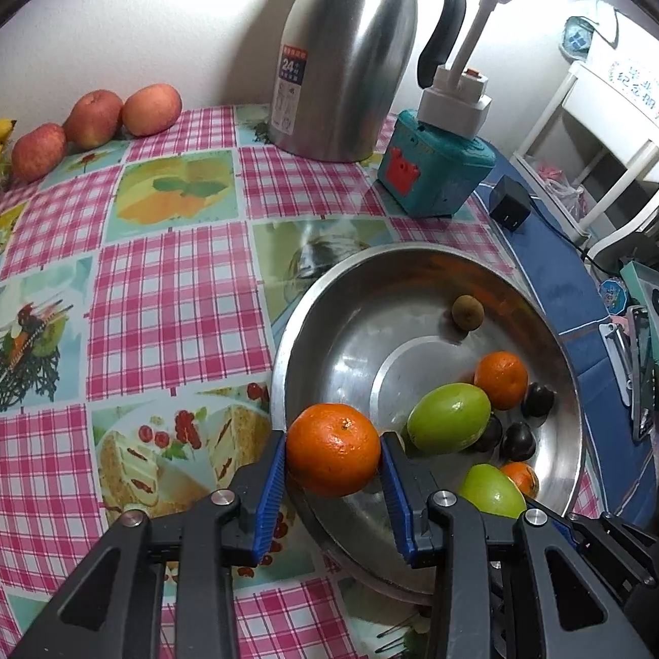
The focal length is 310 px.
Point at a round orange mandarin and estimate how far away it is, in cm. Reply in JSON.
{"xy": [332, 449], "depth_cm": 10.0}
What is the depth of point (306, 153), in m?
0.267
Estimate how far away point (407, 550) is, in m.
0.065
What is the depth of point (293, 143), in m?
0.259
